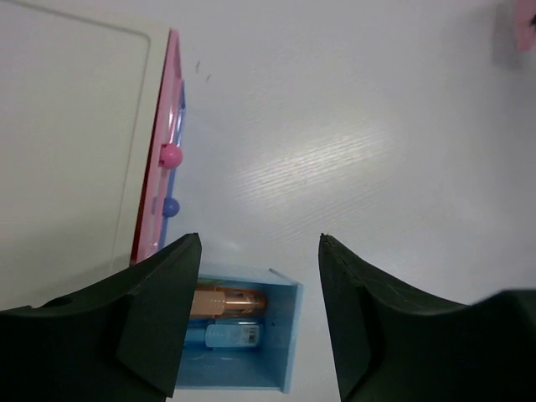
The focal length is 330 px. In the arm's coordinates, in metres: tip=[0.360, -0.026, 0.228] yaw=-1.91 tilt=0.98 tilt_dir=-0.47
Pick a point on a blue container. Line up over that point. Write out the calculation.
Blue container: pixel (261, 368)
Where the gripper would land: (227, 236)
Offset right in the image ≈ 0.018 m
Offset up in the image ≈ -0.100 m
Image right, in the arm's axes = (cos(yaw), sin(yaw)) = (cos(-1.91), sin(-1.91)) = (-0.333, -0.943)
Image up, in the arm's axes = (-sin(yaw), cos(yaw)) = (0.943, -0.333)
Move = offset right × image right + offset up × image up = 0.018 × (-0.333, -0.943) + (-0.100) × (0.943, -0.333) = (-0.100, 0.016) m
New position = tip + move = (0.360, -0.026) + (-0.100, 0.016) = (0.260, -0.010) m
Length of the move = √((-0.100)² + 0.016²) = 0.101 m
Lined up to begin with (within 0.02 m)? 0.101 ≥ 0.02, so no
